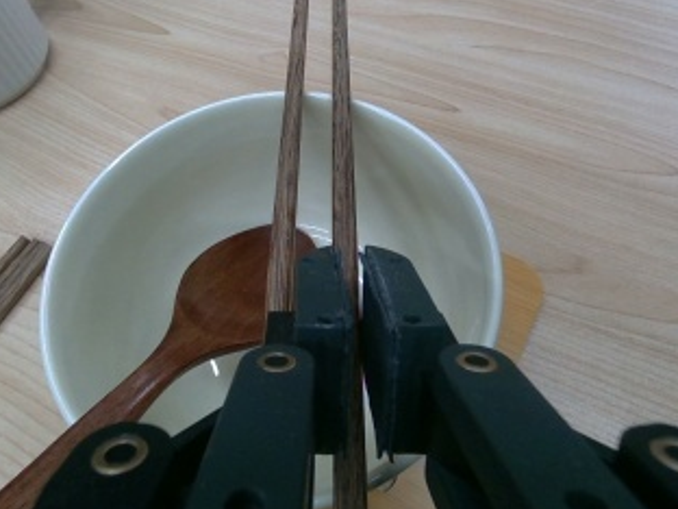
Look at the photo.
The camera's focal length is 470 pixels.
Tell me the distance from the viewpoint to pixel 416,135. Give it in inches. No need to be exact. 6 inches
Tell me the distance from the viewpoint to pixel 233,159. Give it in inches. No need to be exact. 6 inches
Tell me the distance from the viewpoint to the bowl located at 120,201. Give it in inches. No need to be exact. 6 inches
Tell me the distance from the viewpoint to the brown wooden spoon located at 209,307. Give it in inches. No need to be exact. 6 inches
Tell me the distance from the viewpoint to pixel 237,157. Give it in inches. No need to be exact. 6 inches
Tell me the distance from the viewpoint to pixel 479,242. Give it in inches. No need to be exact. 5 inches
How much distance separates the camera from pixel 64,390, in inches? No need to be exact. 4 inches
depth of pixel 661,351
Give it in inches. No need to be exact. 7 inches
